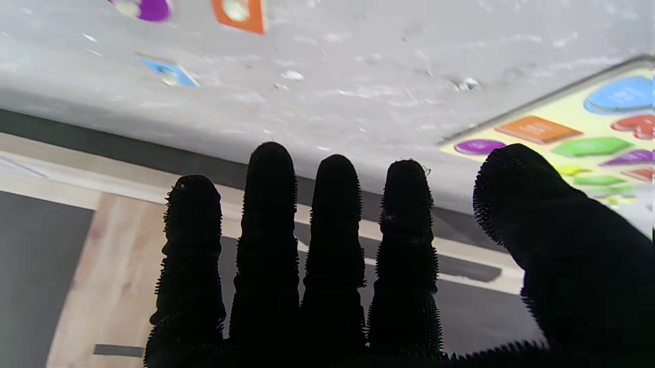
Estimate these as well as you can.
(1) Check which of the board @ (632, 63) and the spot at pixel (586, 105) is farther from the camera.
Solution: The spot at pixel (586, 105).
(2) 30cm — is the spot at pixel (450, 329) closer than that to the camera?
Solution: No.
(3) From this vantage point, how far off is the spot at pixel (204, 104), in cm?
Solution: 31.5cm.
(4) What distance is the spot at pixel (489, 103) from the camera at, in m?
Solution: 0.218m.
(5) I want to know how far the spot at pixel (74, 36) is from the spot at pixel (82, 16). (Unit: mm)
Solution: 37mm.
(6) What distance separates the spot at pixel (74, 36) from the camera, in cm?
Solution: 22.0cm.
